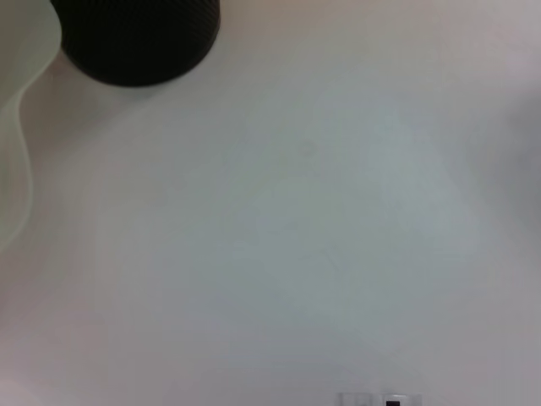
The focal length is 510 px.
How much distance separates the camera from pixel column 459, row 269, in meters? Estimated at 0.219 meters.
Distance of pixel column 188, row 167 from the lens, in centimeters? It's roughly 23.0 centimeters from the lens.
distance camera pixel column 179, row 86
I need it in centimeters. 24.4 centimeters.
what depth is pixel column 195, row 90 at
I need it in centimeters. 24.4 centimeters or so.
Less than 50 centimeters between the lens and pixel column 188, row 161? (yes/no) Yes
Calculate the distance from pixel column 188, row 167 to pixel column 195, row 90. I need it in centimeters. My estimate is 4.0 centimeters.
